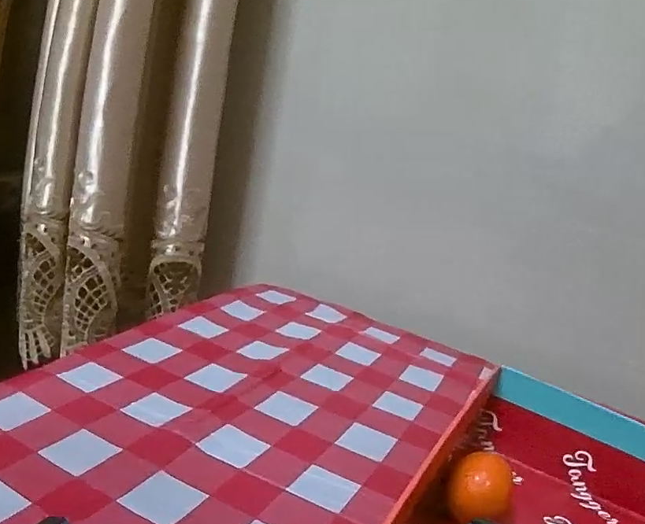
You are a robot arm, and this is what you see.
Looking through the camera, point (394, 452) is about 12.9in away.
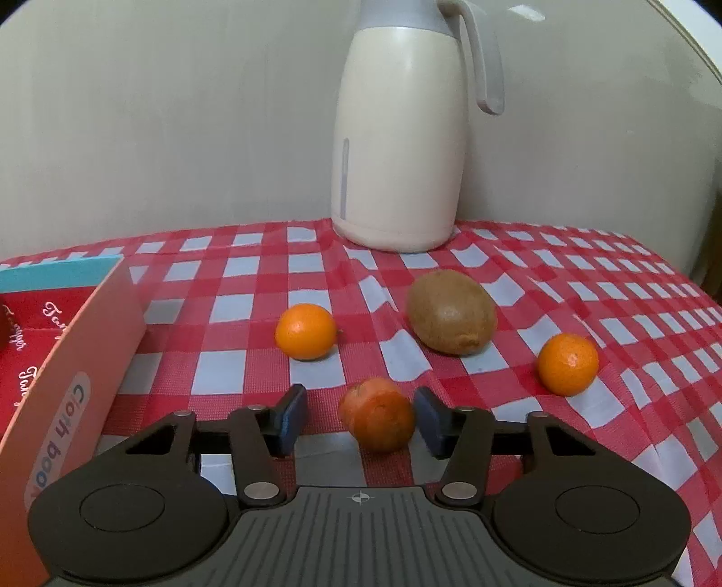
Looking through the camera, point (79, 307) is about 6.9in away.
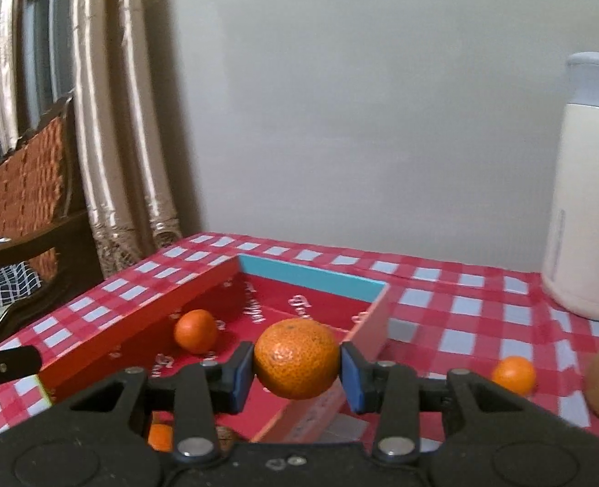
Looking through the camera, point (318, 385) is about 4.5in away.
